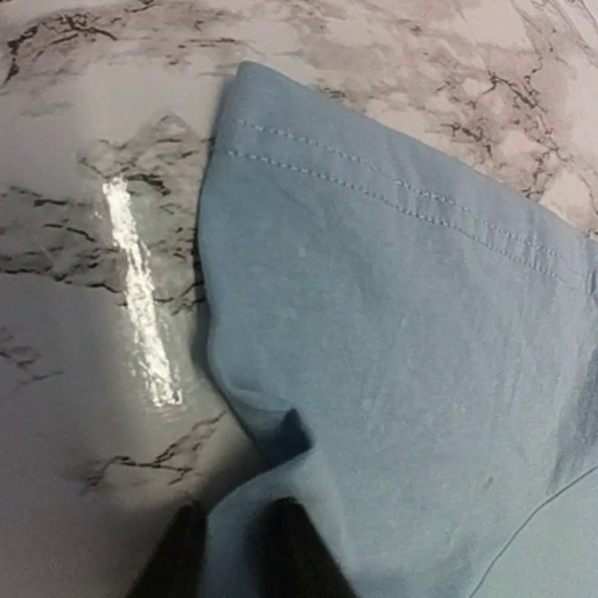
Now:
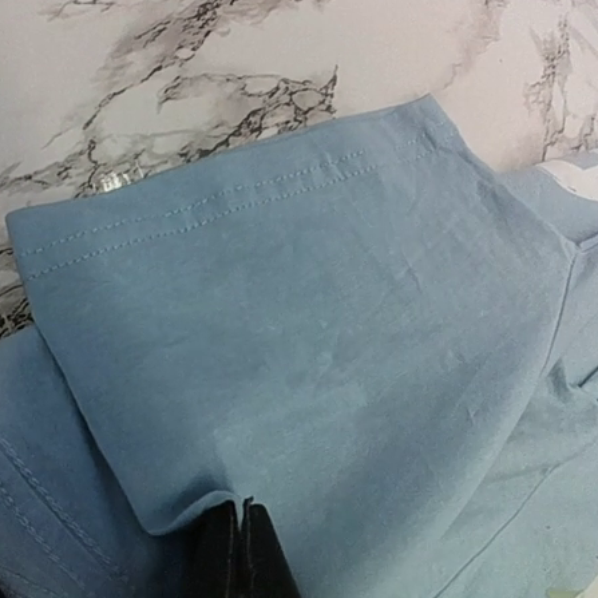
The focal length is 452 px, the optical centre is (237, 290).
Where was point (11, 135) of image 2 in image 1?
out of view
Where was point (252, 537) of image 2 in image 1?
on the gripper
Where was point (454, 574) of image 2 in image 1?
out of view
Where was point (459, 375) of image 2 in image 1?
out of view
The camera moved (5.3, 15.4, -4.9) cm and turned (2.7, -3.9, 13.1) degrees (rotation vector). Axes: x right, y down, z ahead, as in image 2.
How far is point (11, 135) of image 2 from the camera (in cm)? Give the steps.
Same point in image 1: out of view, so can't triangulate
Depth by eye ~ 13.0 cm
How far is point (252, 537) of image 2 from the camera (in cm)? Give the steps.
Same point in image 1: it moves with the camera, so can't triangulate
Depth by eye ~ 7.6 cm
